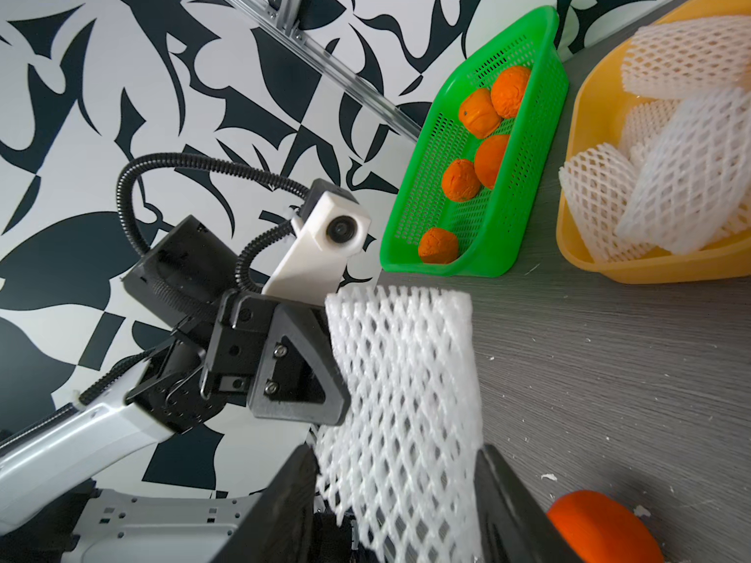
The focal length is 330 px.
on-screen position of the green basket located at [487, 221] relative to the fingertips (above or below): above
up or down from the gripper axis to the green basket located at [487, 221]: down
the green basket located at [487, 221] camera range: 14.5 inches
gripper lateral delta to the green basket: 3.7 inches right
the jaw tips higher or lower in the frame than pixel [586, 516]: higher
